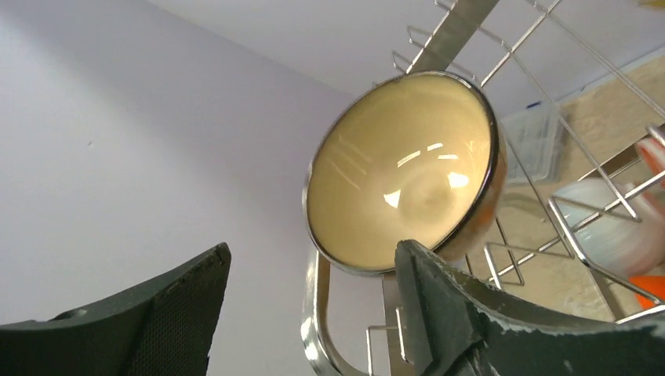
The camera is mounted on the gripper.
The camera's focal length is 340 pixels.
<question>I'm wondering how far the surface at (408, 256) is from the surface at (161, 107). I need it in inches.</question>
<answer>22.9</answer>
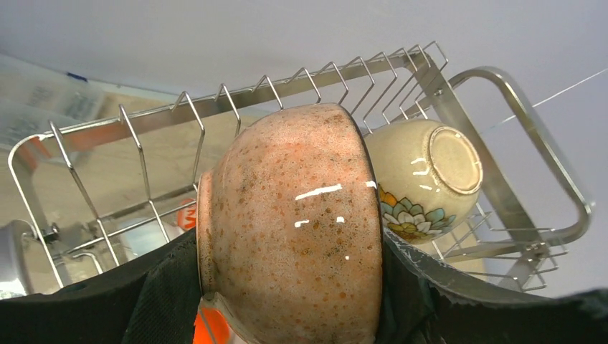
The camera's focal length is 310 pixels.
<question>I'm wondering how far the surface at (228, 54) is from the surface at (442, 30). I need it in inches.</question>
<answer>14.0</answer>
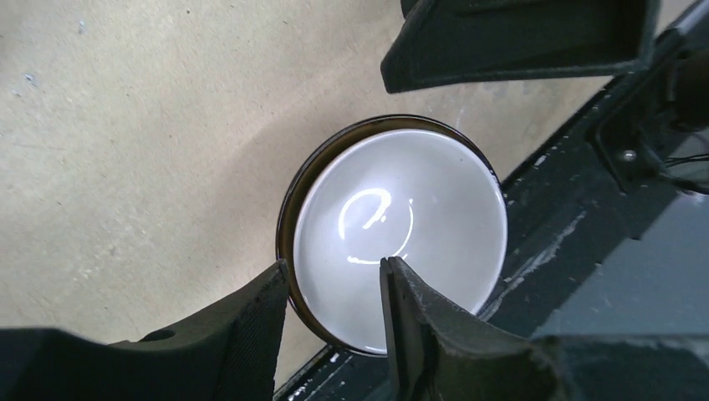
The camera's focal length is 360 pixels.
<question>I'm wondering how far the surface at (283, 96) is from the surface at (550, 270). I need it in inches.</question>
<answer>9.7</answer>
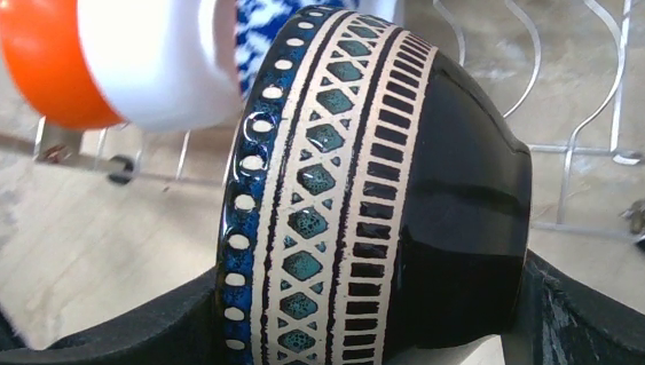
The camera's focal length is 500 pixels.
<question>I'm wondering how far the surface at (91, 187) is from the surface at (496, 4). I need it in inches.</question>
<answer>13.7</answer>
